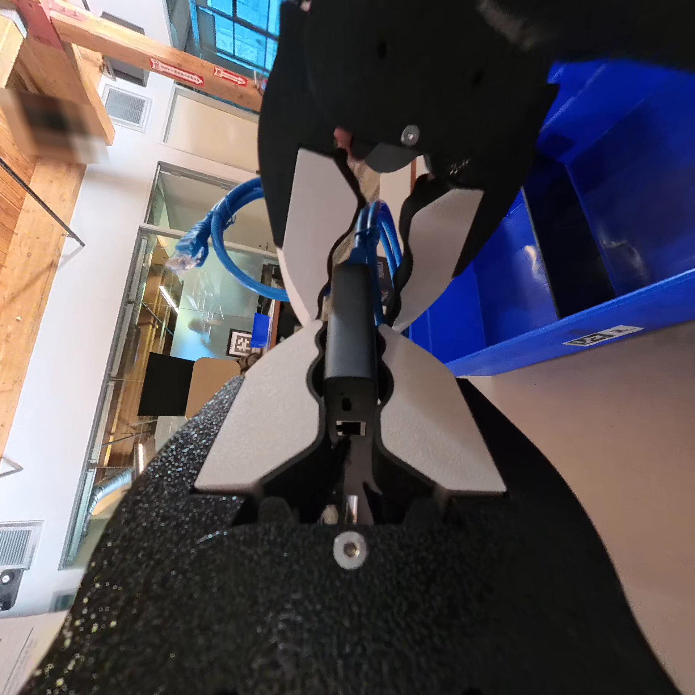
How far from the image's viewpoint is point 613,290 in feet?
0.775

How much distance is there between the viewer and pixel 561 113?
24.8 cm

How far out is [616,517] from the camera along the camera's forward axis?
21.8 centimetres

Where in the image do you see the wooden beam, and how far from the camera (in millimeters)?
(112,41), 2557 millimeters

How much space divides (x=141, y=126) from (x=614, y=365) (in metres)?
5.394

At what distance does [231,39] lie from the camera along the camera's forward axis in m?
4.372

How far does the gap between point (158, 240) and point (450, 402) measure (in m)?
4.597

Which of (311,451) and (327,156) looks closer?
(311,451)

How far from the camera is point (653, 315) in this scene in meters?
0.175

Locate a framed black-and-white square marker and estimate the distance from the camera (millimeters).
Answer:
(241, 342), 2634 millimeters

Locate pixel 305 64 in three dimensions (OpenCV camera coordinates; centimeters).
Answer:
(-1.3, -8.5, 8.7)

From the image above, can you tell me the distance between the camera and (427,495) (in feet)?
0.211

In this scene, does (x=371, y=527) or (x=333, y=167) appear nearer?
(x=371, y=527)

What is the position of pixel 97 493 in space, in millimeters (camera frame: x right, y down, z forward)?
(-2862, 1670, 3334)

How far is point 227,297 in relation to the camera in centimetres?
386.8

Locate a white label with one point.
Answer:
(603, 335)

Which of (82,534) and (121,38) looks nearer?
(121,38)

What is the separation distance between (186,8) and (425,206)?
22.079 ft

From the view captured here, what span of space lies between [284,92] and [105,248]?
4489mm

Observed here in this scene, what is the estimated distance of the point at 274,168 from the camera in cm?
10.6
